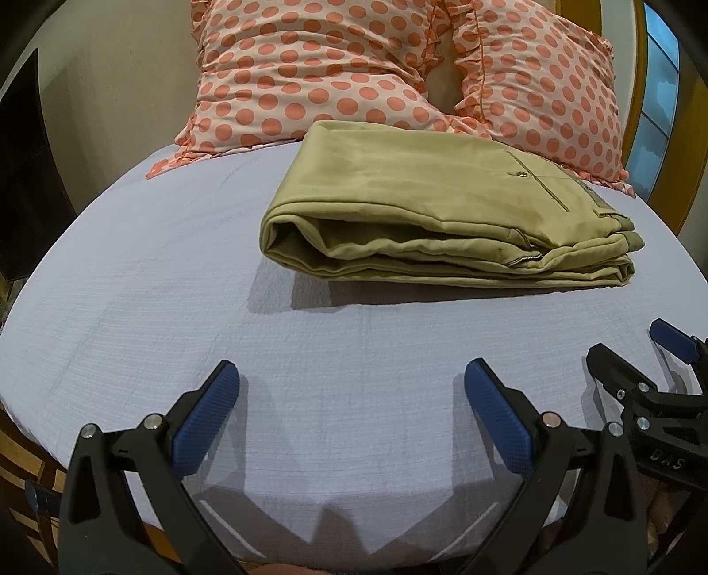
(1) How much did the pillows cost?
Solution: The photo can't show what the pillows cost.
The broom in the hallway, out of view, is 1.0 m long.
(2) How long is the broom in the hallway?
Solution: The broom in the hallway is 1.0 m long.
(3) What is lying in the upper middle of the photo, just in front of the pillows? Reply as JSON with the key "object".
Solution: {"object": "folded garment"}
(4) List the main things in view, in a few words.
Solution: Two pillows, folded clothing, bed sheet, gripper fingers
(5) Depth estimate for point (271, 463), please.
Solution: 0.086 meters
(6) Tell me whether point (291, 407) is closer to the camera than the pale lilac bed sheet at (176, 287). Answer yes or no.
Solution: yes
